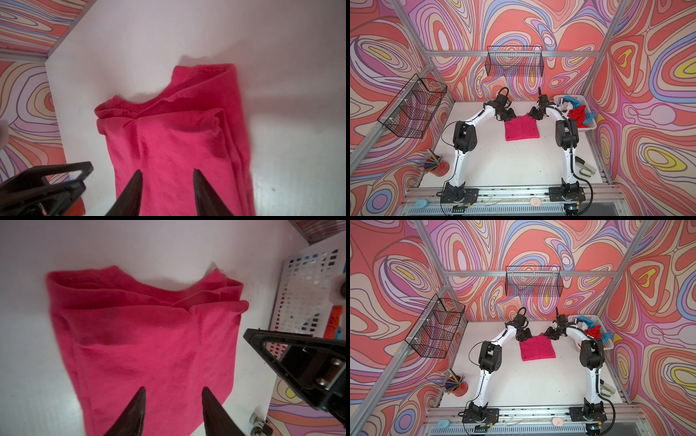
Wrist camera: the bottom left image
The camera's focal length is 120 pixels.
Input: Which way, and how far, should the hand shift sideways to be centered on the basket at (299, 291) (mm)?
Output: 303 mm to the right
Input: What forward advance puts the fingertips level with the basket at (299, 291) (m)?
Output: 0.226 m
